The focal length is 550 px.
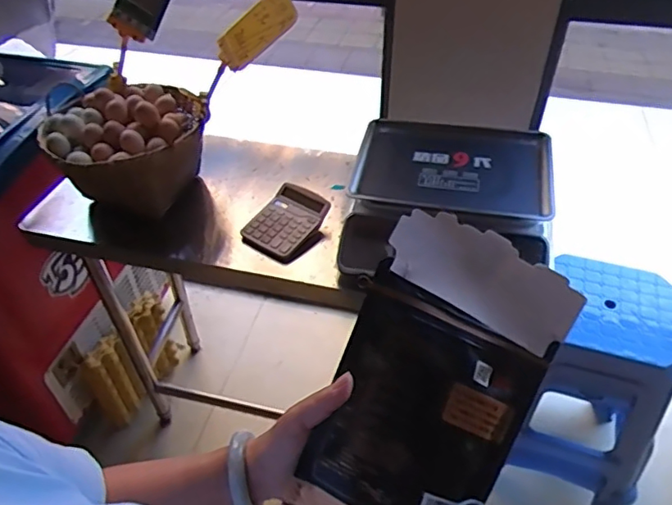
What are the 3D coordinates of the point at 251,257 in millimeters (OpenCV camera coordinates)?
(-156, 10, 1003)

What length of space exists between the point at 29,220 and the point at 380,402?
0.98 metres

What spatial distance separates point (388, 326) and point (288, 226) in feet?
1.99

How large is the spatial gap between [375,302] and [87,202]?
2.936ft

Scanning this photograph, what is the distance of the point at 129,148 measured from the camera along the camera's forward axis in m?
1.01

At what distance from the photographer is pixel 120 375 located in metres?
1.53

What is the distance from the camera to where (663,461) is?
1517mm

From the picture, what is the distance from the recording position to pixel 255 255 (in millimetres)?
1005

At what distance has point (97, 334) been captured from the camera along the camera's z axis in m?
1.50

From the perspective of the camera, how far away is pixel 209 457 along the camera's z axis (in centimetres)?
46.2

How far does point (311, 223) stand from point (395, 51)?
411mm

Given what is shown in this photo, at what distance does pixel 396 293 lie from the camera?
1.420 ft

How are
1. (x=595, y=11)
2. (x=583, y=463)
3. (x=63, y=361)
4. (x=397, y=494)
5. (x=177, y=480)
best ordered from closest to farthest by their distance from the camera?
1. (x=397, y=494)
2. (x=177, y=480)
3. (x=595, y=11)
4. (x=583, y=463)
5. (x=63, y=361)

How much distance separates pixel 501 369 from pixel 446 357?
53 millimetres

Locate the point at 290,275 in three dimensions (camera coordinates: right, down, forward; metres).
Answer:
(-0.081, 0.040, 0.969)

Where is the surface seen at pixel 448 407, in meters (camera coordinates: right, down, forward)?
(0.087, 0.119, 0.421)

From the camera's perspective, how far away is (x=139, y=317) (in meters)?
1.56

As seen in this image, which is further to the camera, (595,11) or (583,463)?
(583,463)

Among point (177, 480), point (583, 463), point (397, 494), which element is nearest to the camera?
point (397, 494)

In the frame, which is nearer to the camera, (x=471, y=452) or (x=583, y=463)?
(x=471, y=452)

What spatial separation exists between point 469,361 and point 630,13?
3.411ft

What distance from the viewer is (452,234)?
44.9 centimetres

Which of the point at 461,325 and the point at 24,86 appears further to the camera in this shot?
the point at 24,86
